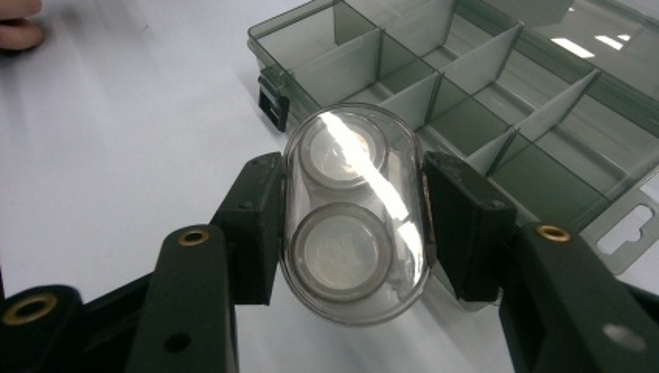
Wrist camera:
Query: depth from camera for the surface at (269, 120)
(in cm)
Result: 22.0 centimetres
Query: What's the camera's distance to the surface at (533, 196), in cm?
Result: 16.7 centimetres
Query: What's the camera's distance to the surface at (655, 204), in cm?
Result: 14.0 centimetres
Query: depth from camera for the surface at (401, 154)
(in cm)
Result: 8.9 centimetres
Query: Of the compartment organizer box @ (467, 100) and the surface at (442, 218), is the latter farther from the camera?
Result: no
Query: Depth to the surface at (129, 61), please. (in cm)
Result: 25.9 centimetres
Query: What's the distance from my viewpoint to the surface at (642, 31), in cm?
Result: 24.4 centimetres
